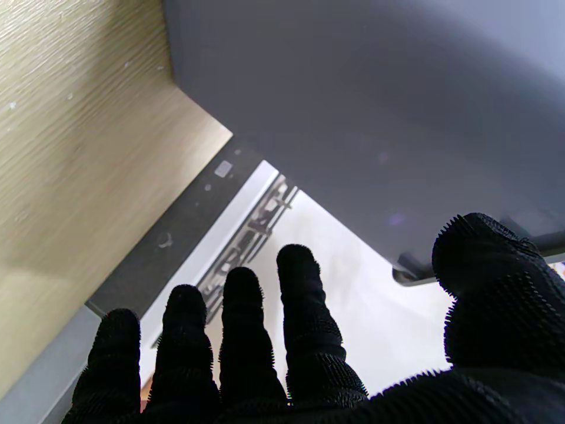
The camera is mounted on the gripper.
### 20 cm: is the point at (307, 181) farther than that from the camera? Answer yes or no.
Yes

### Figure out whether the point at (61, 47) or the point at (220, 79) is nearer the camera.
The point at (61, 47)

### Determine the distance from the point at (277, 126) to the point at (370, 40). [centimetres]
9.5 cm

